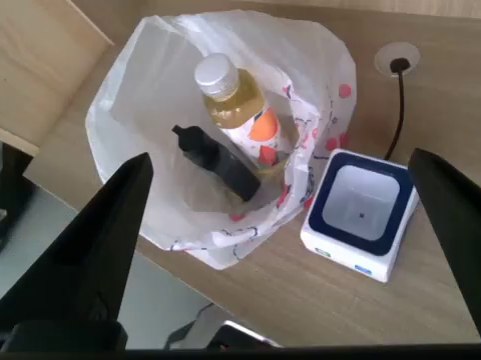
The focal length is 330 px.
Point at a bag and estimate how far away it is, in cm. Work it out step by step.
Pixel: (291, 53)
Edge pixels: (151, 240), (277, 18)
Span in pixels = √((277 - 151)² + (240 - 18)²) = 255 px
Actual span ≈ 29.3 cm
Distance = focal length × actual span / span in pixels = 330 × 29.3 / 255 = 37.9 cm
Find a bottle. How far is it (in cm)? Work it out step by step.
Pixel: (239, 110)
Edge pixels: (218, 125), (264, 97)
Span in pixels = √((264 - 218)² + (125 - 97)²) = 54 px
Actual span ≈ 5.6 cm
Distance = focal length × actual span / span in pixels = 330 × 5.6 / 54 = 34.2 cm
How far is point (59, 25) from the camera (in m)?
0.623
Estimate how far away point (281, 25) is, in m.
0.387
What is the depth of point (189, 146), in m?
0.344
